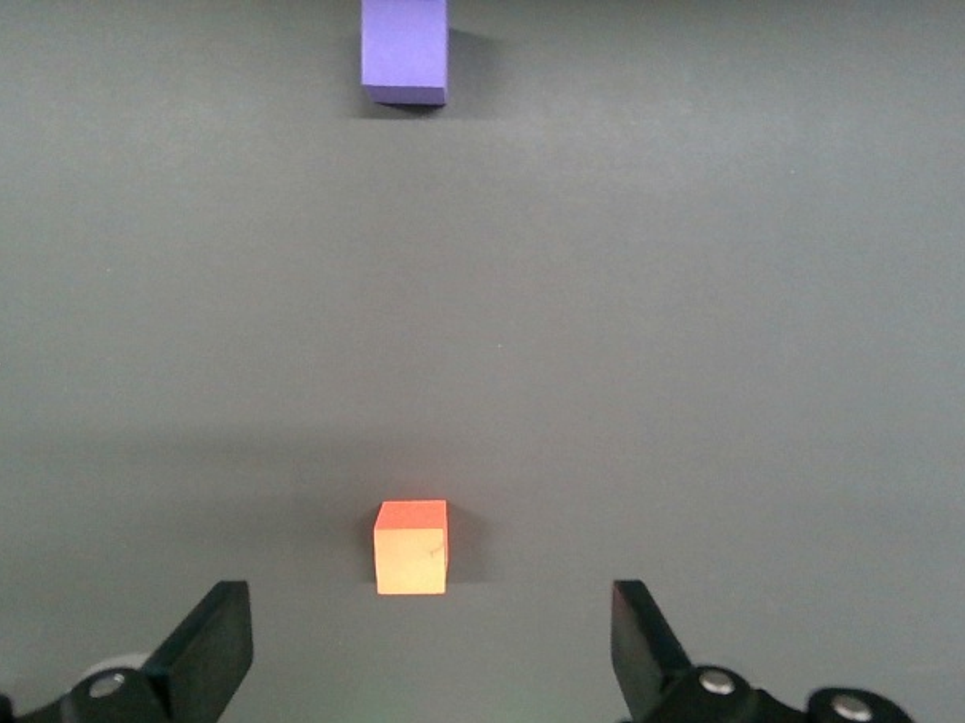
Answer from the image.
The purple block near (405, 50) — how far ahead of the fingertips along the approach axis?
Options: 10 cm | 57 cm | 32 cm | 18 cm
32 cm
What direction, left or right, puts the gripper in line with the orange block near (411, 547)?
Options: right | left
left
Is the purple block near (405, 50) located at the right of the gripper, in this picture?
Options: Yes | No
No
